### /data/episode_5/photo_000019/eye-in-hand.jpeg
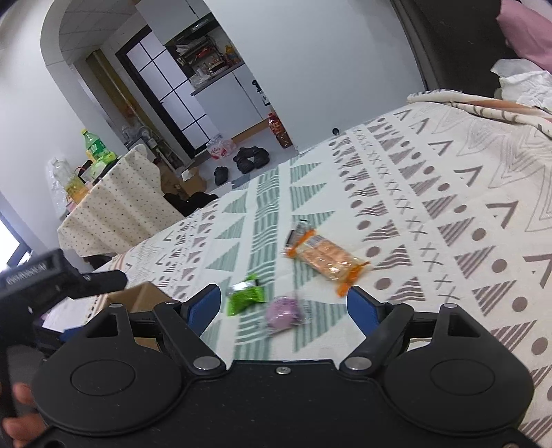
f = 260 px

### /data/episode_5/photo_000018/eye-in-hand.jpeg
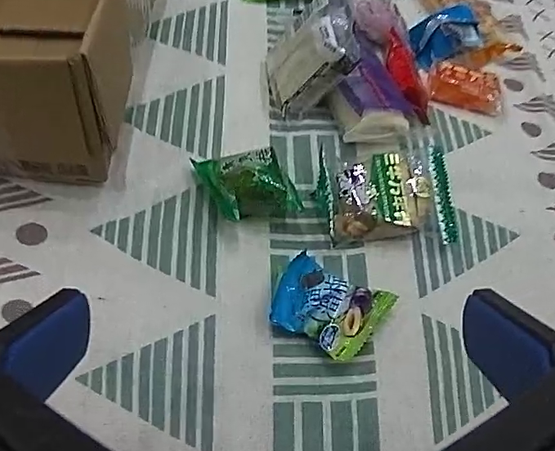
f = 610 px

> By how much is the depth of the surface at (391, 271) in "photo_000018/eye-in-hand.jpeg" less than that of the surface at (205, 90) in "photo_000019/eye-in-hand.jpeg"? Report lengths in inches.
77.5 inches
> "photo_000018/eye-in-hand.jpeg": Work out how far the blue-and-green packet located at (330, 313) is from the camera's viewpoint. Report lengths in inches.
~11.9 inches
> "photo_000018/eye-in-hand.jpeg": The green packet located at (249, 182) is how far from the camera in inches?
~12.5 inches
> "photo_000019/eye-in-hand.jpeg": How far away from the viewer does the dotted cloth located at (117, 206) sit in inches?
~33.0 inches
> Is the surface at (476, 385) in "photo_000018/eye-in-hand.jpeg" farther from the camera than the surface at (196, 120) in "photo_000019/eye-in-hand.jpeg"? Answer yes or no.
no
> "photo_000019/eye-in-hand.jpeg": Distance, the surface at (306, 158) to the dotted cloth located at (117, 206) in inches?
~29.6 inches
